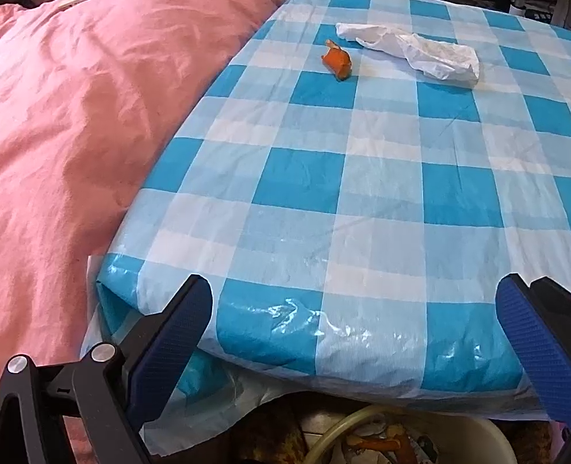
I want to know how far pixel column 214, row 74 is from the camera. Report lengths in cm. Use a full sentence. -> Pixel column 214, row 74 has a depth from the camera of 32.5 centimeters.
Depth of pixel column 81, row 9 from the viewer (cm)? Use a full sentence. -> The camera is separated from pixel column 81, row 9 by 42.9 centimeters.
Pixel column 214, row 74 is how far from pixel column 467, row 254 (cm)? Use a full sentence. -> The vector from pixel column 467, row 254 to pixel column 214, row 74 has a length of 28.3 centimeters.
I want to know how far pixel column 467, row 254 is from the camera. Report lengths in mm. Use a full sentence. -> From the viewpoint of this photo, pixel column 467, row 254 is 193 millimeters away.
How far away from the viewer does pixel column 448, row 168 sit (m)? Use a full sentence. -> Pixel column 448, row 168 is at a depth of 0.233 meters.
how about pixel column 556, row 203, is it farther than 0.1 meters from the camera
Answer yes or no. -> Yes.
